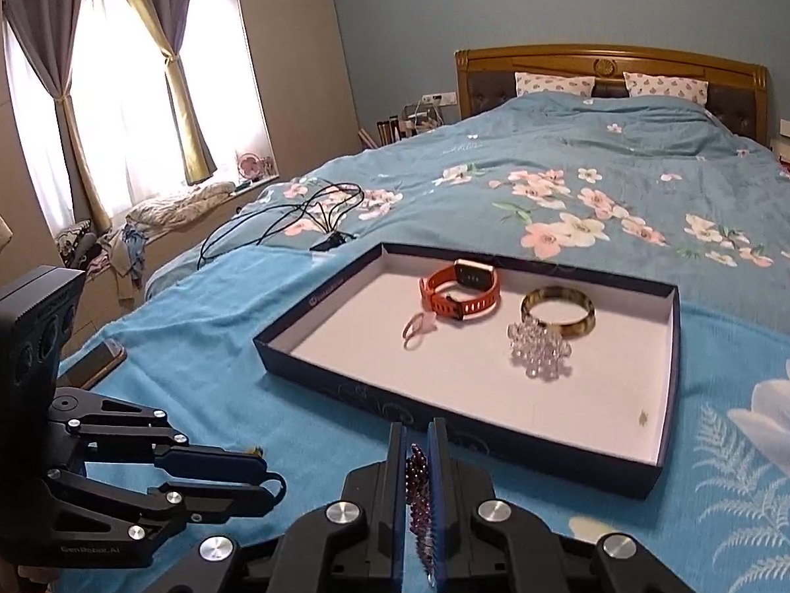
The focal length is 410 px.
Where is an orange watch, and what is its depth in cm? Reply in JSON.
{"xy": [475, 275], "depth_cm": 36.2}
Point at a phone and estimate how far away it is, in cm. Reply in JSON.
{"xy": [105, 356], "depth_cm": 37.6}
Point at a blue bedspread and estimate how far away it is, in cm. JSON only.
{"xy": [643, 186], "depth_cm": 80.9}
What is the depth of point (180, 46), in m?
1.735
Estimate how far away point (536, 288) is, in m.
0.349
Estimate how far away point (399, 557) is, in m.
0.071
